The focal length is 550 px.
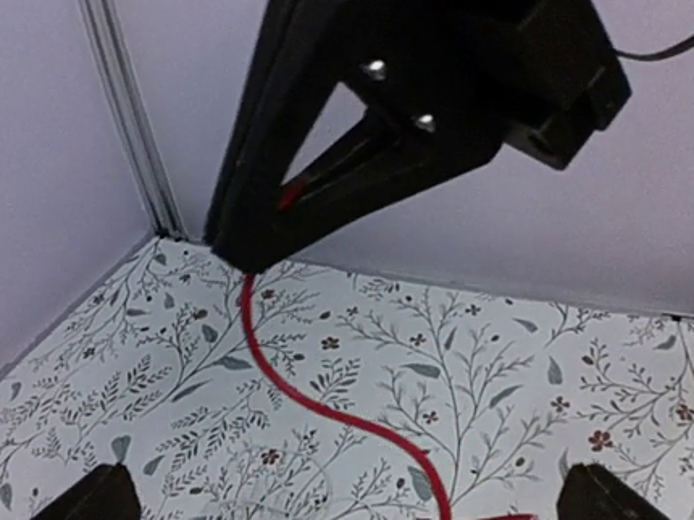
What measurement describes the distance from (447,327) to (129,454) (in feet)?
0.98

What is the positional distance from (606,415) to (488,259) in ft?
0.72

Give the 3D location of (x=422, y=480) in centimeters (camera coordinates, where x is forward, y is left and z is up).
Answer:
(37.1, -5.3, -15.8)

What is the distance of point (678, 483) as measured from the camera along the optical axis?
32.1cm

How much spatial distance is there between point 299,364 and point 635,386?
0.29 m

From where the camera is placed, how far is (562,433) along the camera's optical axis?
1.244 ft

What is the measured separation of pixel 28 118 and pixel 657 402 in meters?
0.68

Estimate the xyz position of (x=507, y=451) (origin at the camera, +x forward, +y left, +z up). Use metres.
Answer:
(0.377, -0.117, -0.141)

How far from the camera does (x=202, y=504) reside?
0.38 metres

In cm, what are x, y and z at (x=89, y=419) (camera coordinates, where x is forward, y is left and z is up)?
(45.3, 23.4, -14.8)

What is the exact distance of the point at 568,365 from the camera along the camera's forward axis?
0.43 metres

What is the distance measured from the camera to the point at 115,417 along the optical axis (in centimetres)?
45.4

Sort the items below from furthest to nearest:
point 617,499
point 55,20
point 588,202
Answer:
point 55,20, point 588,202, point 617,499

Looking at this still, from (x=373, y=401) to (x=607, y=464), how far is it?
0.19 meters

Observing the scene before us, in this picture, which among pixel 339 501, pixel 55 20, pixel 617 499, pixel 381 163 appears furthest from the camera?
pixel 55 20

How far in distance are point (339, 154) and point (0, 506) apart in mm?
438

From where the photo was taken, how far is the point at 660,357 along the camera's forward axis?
1.359ft

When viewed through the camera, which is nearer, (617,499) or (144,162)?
(617,499)

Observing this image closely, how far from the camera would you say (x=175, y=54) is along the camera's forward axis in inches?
22.84

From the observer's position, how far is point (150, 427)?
1.444ft

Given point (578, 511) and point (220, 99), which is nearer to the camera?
point (578, 511)

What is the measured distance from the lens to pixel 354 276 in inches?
22.50

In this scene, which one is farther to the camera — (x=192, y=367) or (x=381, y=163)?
(x=192, y=367)
